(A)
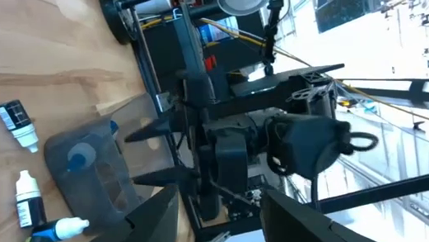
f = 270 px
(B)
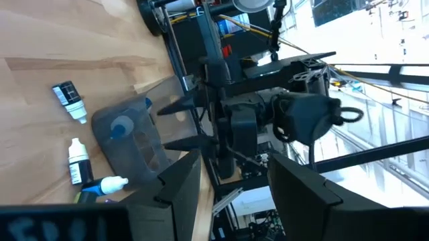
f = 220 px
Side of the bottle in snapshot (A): left.
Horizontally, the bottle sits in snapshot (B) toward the left.
